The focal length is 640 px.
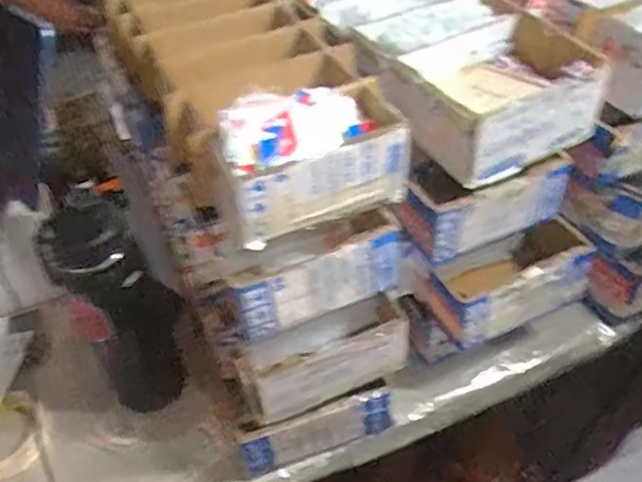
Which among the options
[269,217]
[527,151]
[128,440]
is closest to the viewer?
[269,217]

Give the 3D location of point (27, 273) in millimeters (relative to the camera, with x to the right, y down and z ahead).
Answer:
(-351, 39, 760)

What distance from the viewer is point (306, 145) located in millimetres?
549

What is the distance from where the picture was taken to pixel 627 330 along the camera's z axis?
0.74 m

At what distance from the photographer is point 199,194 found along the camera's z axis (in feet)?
1.96

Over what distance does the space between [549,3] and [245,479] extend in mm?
579

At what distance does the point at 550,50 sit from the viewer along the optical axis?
2.095 feet

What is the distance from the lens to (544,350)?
28.92 inches

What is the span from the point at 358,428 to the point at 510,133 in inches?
12.67

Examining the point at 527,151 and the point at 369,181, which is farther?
the point at 527,151

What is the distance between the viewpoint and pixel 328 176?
0.51 meters

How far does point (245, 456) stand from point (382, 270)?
223 millimetres

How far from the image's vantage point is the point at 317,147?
21.90 inches

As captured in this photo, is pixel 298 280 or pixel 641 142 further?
pixel 641 142

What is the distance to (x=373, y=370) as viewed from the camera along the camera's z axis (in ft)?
1.99

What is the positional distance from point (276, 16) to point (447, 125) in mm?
259

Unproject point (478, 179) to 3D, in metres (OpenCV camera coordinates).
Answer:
(0.143, -0.056, 0.579)

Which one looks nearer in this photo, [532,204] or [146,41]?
[532,204]

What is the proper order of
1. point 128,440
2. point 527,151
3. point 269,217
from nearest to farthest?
1. point 269,217
2. point 527,151
3. point 128,440

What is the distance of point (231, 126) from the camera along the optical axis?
51.2 cm

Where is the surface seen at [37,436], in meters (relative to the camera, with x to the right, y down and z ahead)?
(-0.308, 0.213, 0.692)

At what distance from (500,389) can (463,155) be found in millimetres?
301

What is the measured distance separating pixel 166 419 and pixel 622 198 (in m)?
0.54
